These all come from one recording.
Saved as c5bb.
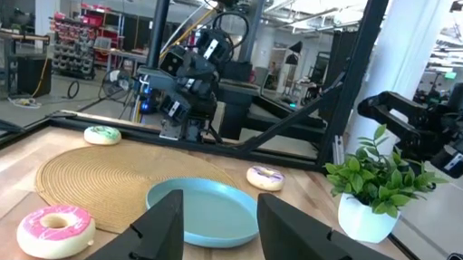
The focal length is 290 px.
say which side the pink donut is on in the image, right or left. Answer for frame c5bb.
left
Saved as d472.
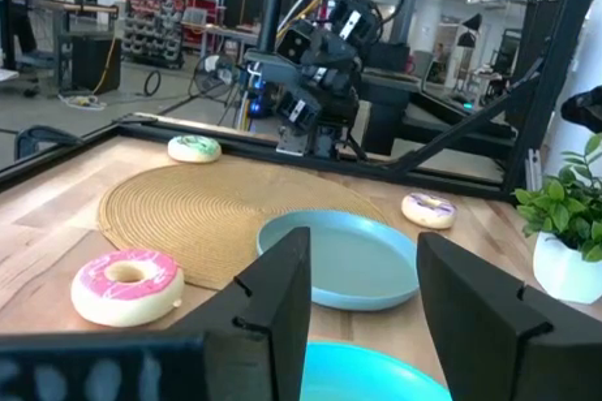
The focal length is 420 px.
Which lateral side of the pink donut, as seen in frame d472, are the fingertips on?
right
